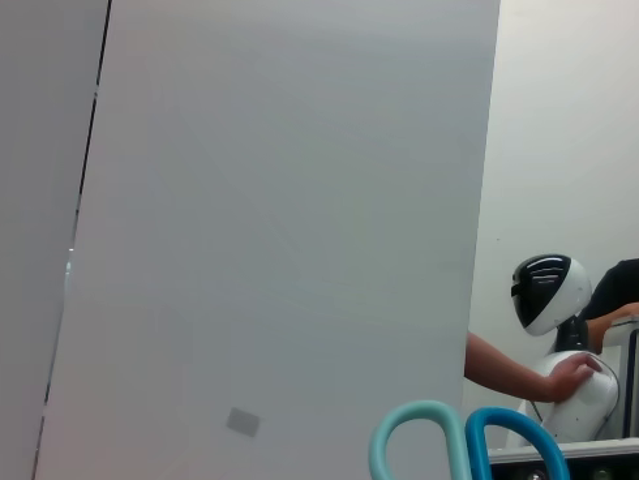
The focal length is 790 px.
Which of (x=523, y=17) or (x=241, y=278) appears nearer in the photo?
(x=241, y=278)

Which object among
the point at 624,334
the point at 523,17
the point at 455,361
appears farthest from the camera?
the point at 523,17

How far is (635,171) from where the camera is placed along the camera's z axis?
2856mm

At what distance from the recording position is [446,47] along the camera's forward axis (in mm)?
803

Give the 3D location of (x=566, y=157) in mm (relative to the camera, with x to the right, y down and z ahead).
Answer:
(874, -293, 2856)

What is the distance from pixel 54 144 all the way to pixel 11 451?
11.22 inches

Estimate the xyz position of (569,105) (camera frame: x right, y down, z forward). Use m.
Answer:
(0.894, -0.483, 2.900)

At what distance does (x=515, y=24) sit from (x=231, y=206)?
2443mm

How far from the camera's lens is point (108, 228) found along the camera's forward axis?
794 mm

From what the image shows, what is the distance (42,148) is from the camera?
2.373 feet

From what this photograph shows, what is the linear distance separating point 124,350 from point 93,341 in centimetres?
3.3

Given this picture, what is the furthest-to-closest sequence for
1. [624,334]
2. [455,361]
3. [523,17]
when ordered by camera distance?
[523,17] > [624,334] > [455,361]

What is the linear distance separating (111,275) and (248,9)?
11.97 inches

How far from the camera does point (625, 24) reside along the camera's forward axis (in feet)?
9.769

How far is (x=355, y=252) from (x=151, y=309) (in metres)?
0.208

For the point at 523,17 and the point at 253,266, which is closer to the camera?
the point at 253,266

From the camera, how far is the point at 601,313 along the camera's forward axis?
2.140m

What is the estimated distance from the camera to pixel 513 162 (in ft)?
9.358

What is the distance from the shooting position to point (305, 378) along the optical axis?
76.0cm

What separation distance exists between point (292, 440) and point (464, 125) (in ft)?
1.144

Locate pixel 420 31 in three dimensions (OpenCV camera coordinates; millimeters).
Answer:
(101, -208, 807)

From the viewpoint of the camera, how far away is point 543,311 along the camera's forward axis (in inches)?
79.50

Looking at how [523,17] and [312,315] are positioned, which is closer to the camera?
[312,315]
